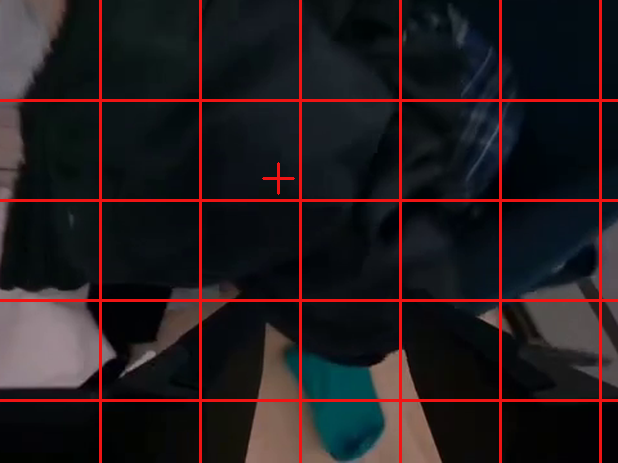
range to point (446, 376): 0.081 meters.
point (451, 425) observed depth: 0.080 meters.
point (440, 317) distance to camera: 0.086 meters.
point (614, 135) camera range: 0.331 meters.
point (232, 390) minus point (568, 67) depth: -0.271 meters.
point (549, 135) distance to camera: 0.370 meters.
